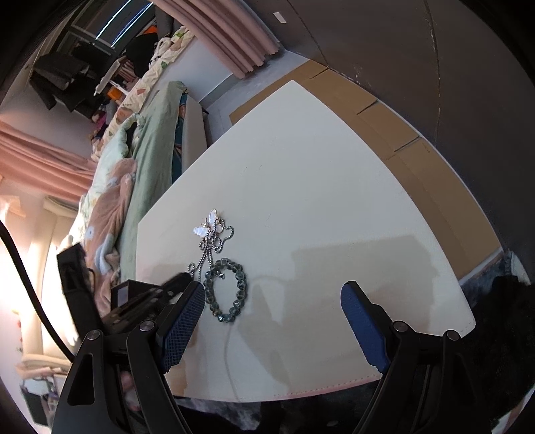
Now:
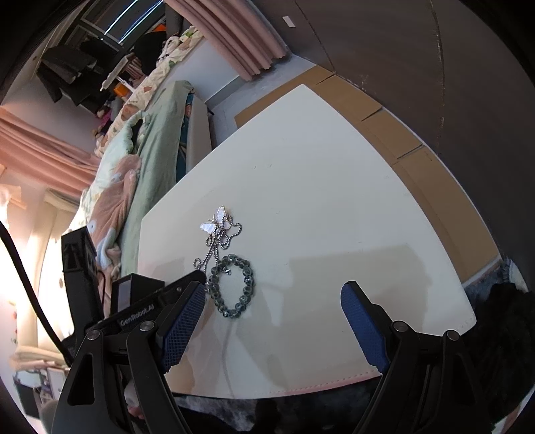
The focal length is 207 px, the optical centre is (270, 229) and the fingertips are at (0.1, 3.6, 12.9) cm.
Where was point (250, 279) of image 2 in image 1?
[243, 283]
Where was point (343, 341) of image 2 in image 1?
[344, 341]
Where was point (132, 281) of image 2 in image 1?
[130, 288]
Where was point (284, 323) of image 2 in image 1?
[286, 321]
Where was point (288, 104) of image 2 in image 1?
[277, 102]
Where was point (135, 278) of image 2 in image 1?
[132, 284]
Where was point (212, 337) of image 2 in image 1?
[210, 340]
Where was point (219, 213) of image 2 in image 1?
[211, 216]
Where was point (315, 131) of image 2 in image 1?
[304, 128]
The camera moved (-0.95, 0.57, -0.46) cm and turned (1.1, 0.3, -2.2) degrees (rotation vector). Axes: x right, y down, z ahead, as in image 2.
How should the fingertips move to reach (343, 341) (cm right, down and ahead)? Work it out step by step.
In image 1: (344, 341)
Lens distortion: too large to triangulate
Depth ≈ 13.2 cm
Right of the camera ≈ 5.5 cm
Down from the camera ≈ 8.4 cm
From the fingertips = (right, down, depth) - fingertips = (5.5, 8.4, 13.2) - (0.1, 3.6, 12.9) = (5.4, 4.8, 0.3) cm
Between the fingers? no
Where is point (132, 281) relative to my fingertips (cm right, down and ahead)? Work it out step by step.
In image 1: (130, 288)
Lens distortion: too large to triangulate
Depth ≈ 23.5 cm
Right of the camera ≈ -19.3 cm
Down from the camera ≈ 7.3 cm
From the fingertips = (right, down, depth) - fingertips = (-19.3, 7.3, 23.5) - (0.1, 3.6, 12.9) = (-19.4, 3.7, 10.6) cm
Between the fingers? no
